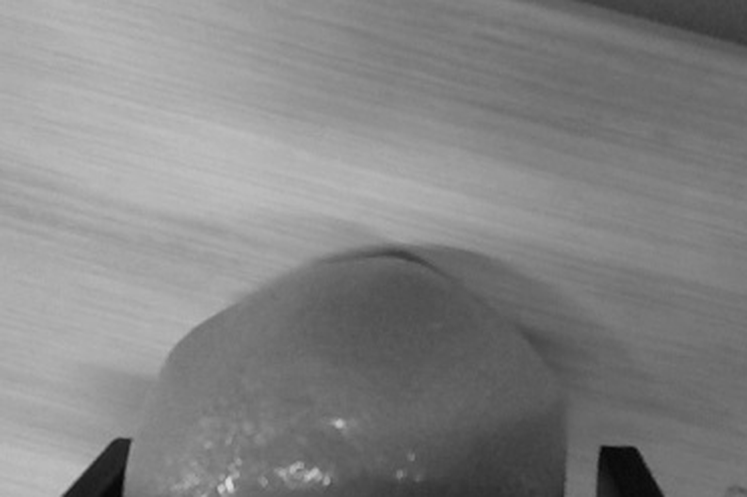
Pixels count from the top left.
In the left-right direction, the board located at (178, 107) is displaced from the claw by 4 centimeters left.
